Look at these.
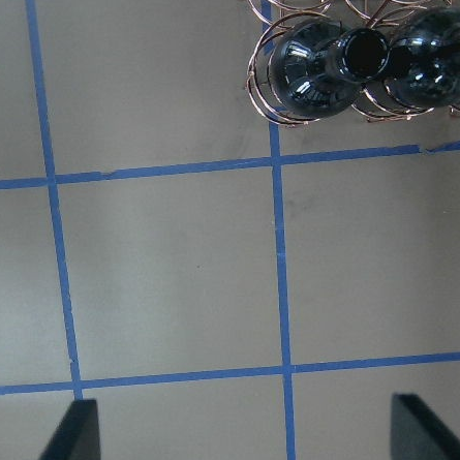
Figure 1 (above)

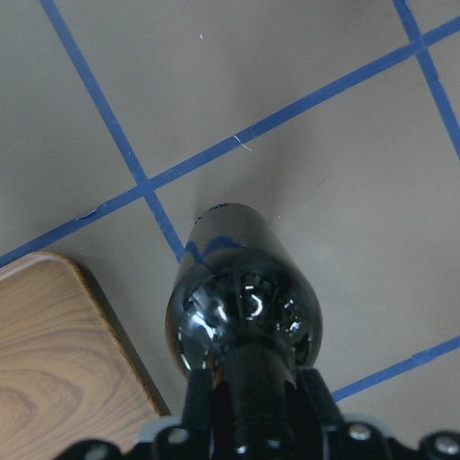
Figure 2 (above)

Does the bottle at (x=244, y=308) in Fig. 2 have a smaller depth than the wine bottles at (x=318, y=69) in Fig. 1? Yes
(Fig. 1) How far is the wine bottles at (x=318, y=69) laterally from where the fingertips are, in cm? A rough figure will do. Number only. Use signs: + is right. +6
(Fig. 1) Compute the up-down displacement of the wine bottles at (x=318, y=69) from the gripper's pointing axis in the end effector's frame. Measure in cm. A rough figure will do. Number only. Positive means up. +15
